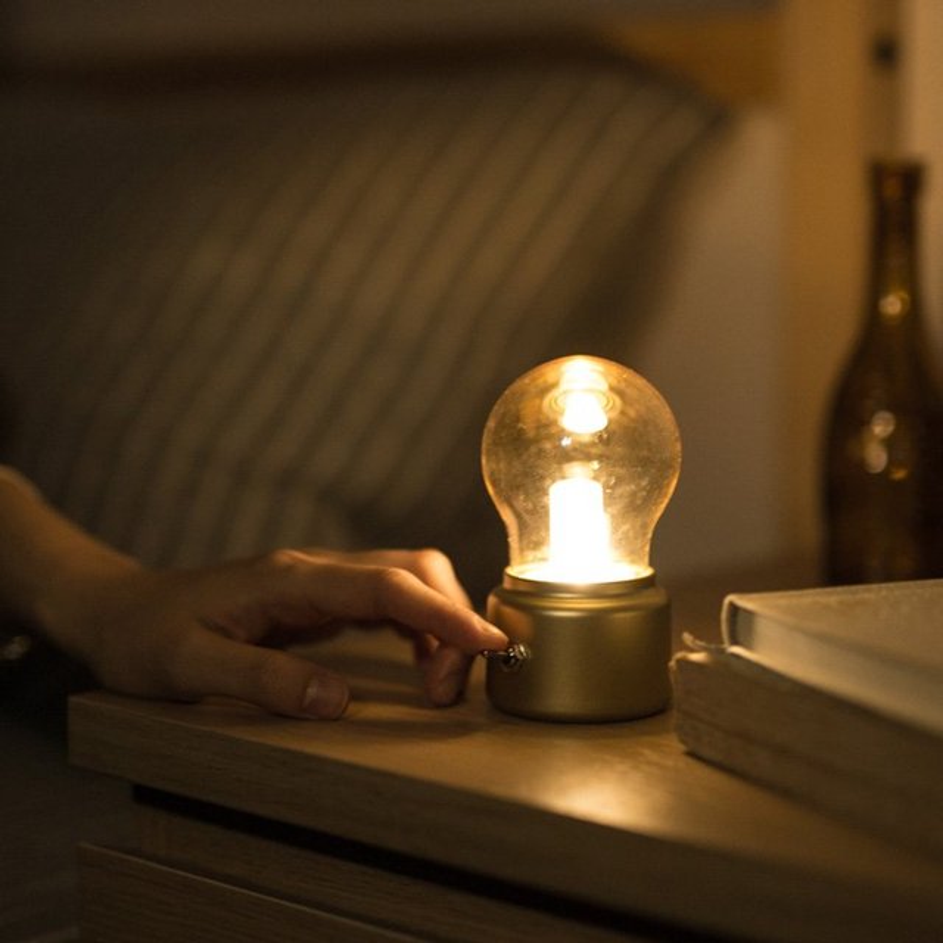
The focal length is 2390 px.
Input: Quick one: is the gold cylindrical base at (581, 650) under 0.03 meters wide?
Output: no
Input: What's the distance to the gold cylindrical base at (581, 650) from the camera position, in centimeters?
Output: about 86.8 centimeters
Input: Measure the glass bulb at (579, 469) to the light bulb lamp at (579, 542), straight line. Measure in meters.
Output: about 0.030 meters
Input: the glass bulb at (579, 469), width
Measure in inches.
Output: about 2.9 inches
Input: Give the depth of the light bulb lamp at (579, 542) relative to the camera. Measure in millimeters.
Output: about 913 millimeters
